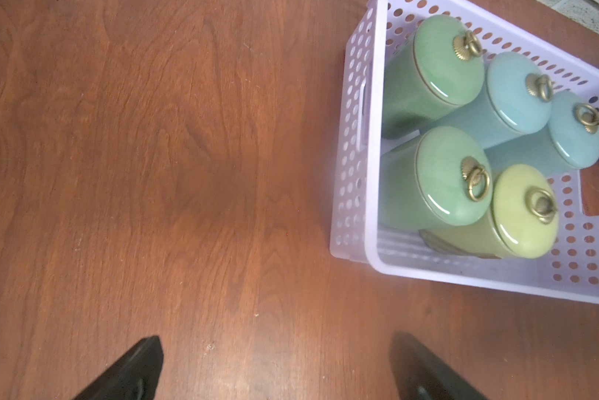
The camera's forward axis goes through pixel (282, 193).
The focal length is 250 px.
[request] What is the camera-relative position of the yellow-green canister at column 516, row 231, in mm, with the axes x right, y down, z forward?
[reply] 201, 24, 210
